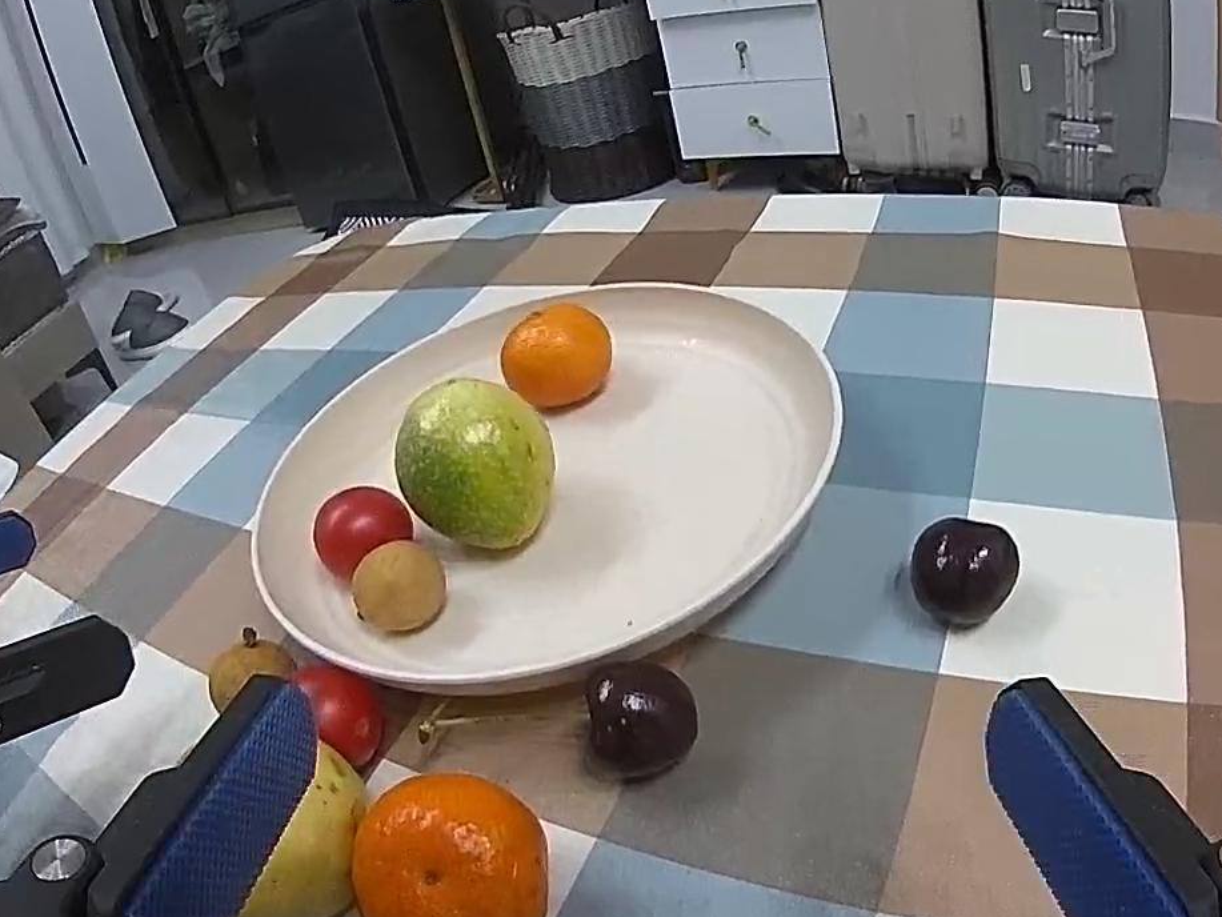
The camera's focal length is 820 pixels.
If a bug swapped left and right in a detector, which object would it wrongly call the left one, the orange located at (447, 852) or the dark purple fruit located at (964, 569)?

the dark purple fruit

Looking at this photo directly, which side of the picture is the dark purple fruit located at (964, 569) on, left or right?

right

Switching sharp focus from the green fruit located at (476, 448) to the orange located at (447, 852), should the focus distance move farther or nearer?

nearer

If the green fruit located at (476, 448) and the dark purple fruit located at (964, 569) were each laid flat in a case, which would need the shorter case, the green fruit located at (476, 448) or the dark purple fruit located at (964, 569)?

the dark purple fruit

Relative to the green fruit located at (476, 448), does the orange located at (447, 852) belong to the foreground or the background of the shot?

the foreground

